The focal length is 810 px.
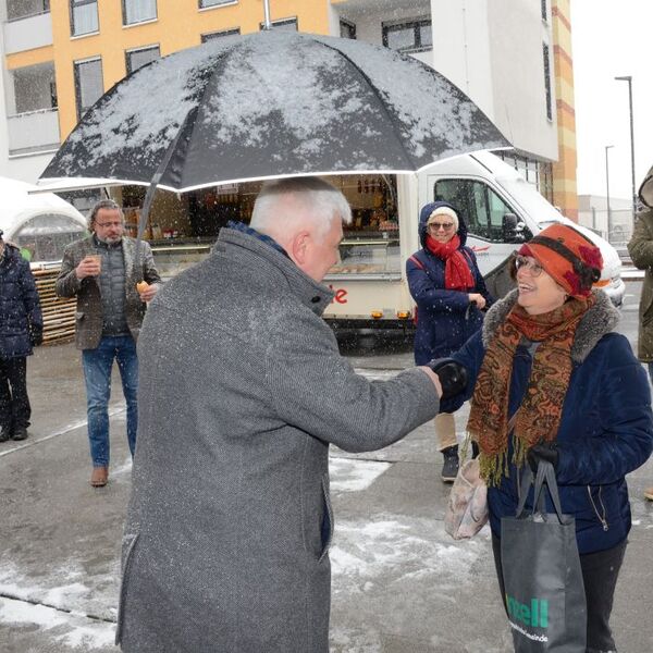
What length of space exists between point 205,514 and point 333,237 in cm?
70

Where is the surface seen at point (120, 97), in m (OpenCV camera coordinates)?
(-0.61, -0.68, 2.38)

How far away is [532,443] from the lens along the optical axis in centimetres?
234

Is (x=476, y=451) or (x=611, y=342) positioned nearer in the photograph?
(x=611, y=342)

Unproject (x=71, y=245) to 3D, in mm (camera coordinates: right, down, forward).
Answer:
(-1781, -566, 5637)

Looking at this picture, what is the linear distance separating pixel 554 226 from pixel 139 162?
1.26 m

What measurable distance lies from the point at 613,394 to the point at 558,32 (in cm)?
2948

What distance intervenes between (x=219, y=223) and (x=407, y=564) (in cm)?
997

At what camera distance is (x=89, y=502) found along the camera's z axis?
5203mm

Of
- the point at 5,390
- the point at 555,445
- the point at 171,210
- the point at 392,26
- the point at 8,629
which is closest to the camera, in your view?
the point at 555,445

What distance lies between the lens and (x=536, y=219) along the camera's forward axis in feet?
34.3

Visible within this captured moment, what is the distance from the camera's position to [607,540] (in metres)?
2.36

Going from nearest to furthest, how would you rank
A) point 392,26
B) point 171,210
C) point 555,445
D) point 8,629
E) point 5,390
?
point 555,445 → point 8,629 → point 5,390 → point 171,210 → point 392,26

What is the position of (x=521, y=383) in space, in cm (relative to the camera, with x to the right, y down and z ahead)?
(59, 17, 243)

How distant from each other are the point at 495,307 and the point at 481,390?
0.95 ft

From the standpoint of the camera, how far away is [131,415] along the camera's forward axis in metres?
5.61

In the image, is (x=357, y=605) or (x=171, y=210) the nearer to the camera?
(x=357, y=605)

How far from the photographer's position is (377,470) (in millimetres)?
5586

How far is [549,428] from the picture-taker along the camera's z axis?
2.32 m

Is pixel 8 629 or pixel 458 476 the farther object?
pixel 8 629

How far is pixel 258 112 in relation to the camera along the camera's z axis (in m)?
2.02

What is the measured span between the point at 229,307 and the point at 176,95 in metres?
0.73

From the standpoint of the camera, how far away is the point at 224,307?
1.74 meters
